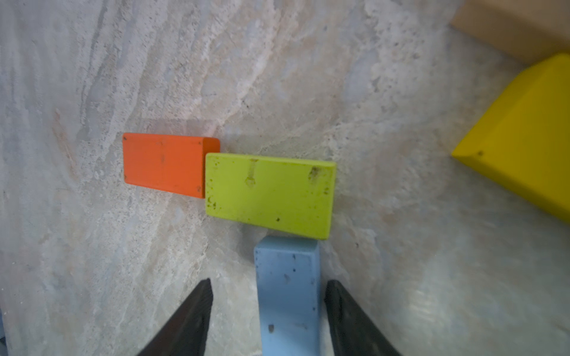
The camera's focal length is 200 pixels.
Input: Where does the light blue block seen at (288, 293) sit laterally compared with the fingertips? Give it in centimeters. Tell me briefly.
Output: About 0.7 centimetres to the right, I think.
